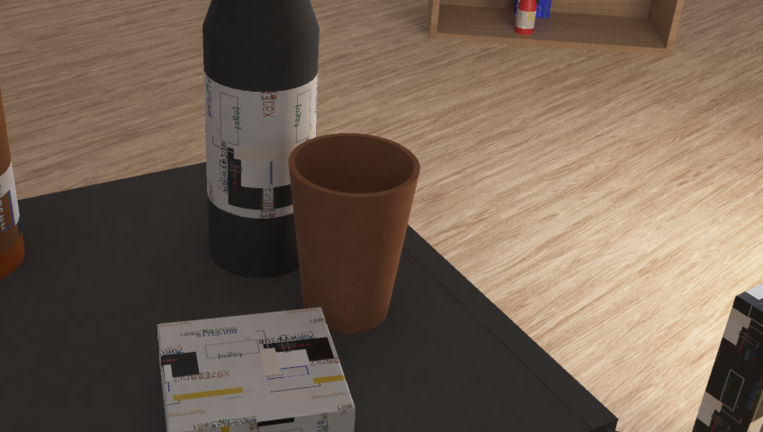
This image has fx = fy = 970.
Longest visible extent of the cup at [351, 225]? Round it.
approx. 11 centimeters

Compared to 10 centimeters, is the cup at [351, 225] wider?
nope

